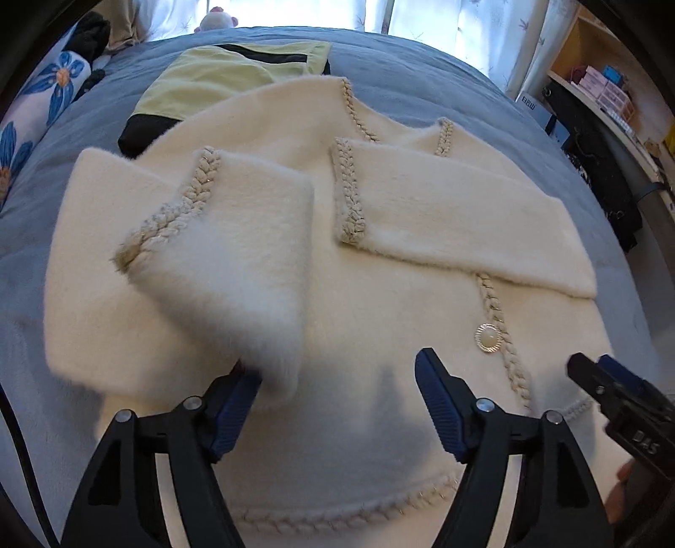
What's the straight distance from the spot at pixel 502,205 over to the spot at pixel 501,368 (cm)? Around 18.9 cm, point to point.
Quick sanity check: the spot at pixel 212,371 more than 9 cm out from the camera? yes
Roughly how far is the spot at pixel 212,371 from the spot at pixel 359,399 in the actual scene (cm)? I get 8.3 cm.
